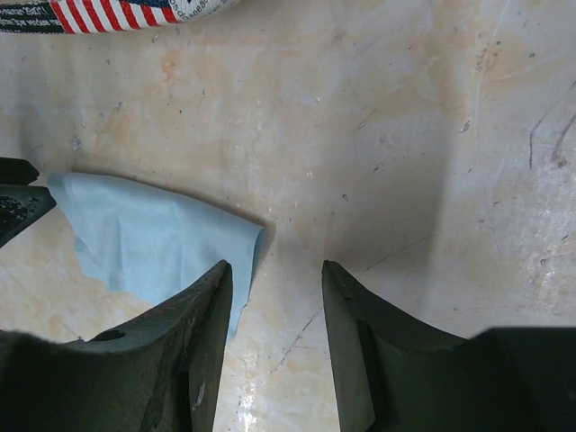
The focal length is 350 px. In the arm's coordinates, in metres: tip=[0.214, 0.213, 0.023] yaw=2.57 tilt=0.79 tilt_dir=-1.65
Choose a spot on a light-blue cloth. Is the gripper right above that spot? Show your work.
Light-blue cloth: pixel (147, 238)
Going straight down, the gripper lands at: (293, 257)
Offset right in the picture ~ -0.086 m
Offset up in the picture ~ -0.001 m
Picture right, in the arm's axes = (cos(yaw), sin(yaw)) = (cos(2.57), sin(2.57)) = (-0.841, 0.541)
Picture up, in the arm's axes = (-sin(yaw), cos(yaw)) = (-0.541, -0.841)
Move = offset right * picture right + offset up * picture up = -0.086 * (-0.841, 0.541) + (-0.001) * (-0.541, -0.841) = (0.073, -0.046) m
Goal = tip + move = (0.214, 0.213) + (0.073, -0.046) = (0.287, 0.167) m
Distance to move = sqrt(0.073**2 + (-0.046)**2) = 0.086 m
Lined up (within 0.02 m)? 0.086 >= 0.02, so no
